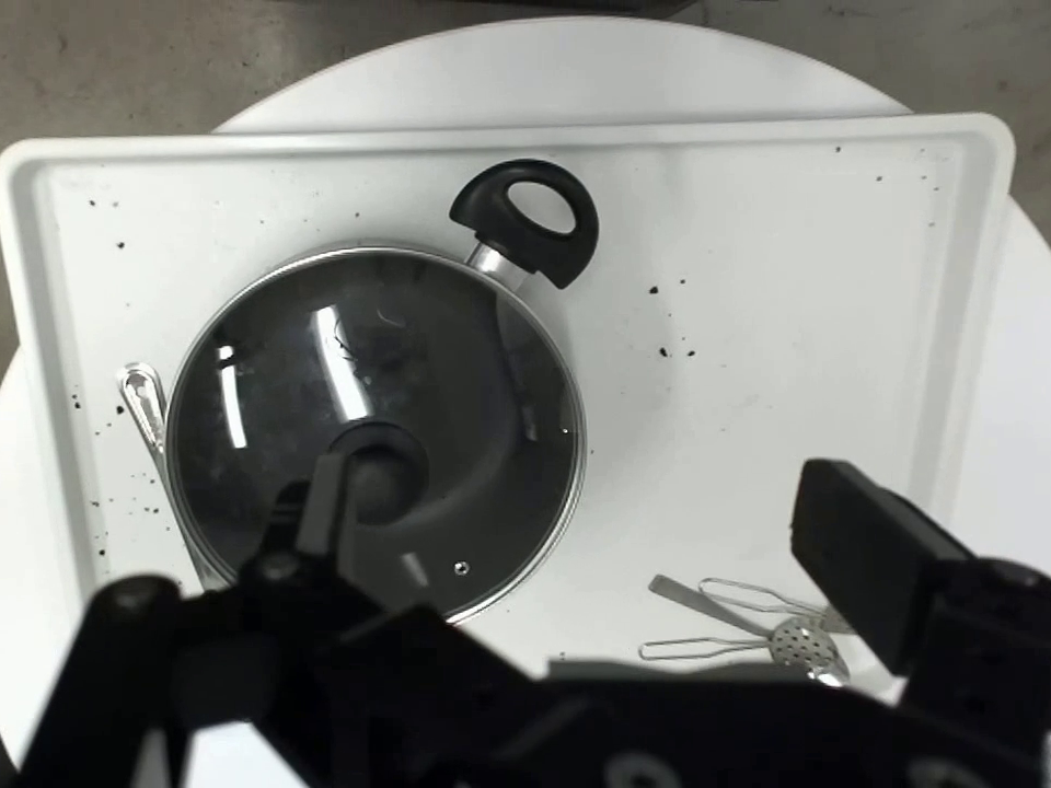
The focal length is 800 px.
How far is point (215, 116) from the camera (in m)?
1.242
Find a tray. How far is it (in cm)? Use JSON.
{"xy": [766, 321], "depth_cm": 57.0}
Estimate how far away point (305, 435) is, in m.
0.546
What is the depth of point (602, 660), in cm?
65.7
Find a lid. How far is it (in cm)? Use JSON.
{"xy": [378, 357], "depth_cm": 54.3}
